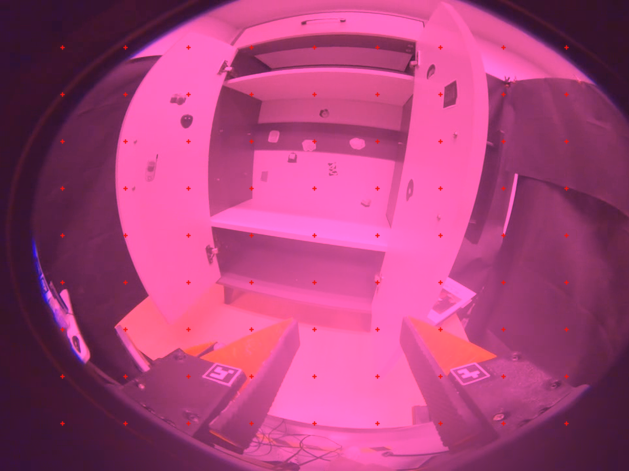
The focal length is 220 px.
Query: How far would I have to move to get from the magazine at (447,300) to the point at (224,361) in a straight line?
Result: 26.4 inches
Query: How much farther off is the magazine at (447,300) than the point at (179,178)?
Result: 6.6 inches
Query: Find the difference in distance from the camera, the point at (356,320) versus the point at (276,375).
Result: 20.4 inches
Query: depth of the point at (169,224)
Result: 14.6 inches
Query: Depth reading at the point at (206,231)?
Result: 20.0 inches
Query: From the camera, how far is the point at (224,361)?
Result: 3.3 inches
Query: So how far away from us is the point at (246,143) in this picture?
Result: 23.9 inches
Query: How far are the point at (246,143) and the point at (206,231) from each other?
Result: 13.7 inches
